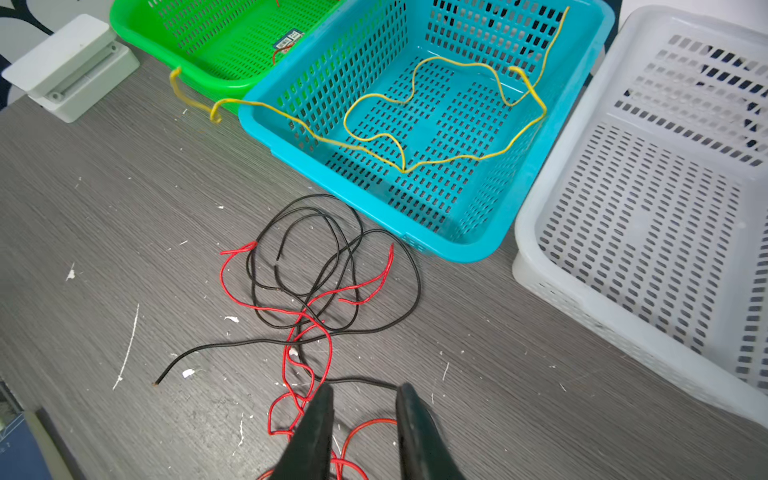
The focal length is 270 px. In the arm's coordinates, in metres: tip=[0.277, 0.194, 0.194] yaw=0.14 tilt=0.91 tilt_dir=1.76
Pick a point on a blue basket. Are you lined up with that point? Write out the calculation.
Blue basket: at (449, 207)
Going straight down, the gripper lands at: (381, 387)
Offset right in the image: about 0.082 m
Offset up in the image: about 0.179 m
Image right, in the arm's axes = (cos(yaw), sin(yaw)) = (cos(0.14), sin(0.14)) = (0.990, 0.140)
Image up, in the arm's axes = (-sin(yaw), cos(yaw)) = (-0.140, 0.990)
Move = offset right * image right + offset up * image up = 0.082 * (0.990, 0.140) + 0.179 * (-0.140, 0.990) = (0.056, 0.189) m
Goal = tip + move = (0.277, 0.194) + (0.056, 0.189) = (0.333, 0.383) m
Distance to move = sqrt(0.056^2 + 0.189^2) = 0.197 m
Lined up (within 0.02 m)? 0.197 >= 0.02, so no
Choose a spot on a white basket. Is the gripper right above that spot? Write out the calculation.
White basket: at (641, 227)
Going straight down, the gripper lands at: (381, 387)
Offset right in the image: about 0.292 m
Offset up in the image: about 0.153 m
Image right, in the arm's axes = (cos(yaw), sin(yaw)) = (cos(0.14), sin(0.14)) = (0.990, 0.140)
Image up, in the arm's axes = (-sin(yaw), cos(yaw)) = (-0.140, 0.990)
Move = offset right * image right + offset up * image up = 0.292 * (0.990, 0.140) + 0.153 * (-0.140, 0.990) = (0.268, 0.192) m
Goal = tip + move = (0.277, 0.194) + (0.268, 0.192) = (0.545, 0.386) m
Distance to move = sqrt(0.268^2 + 0.192^2) = 0.330 m
Lined up (within 0.02 m)? 0.330 >= 0.02, so no
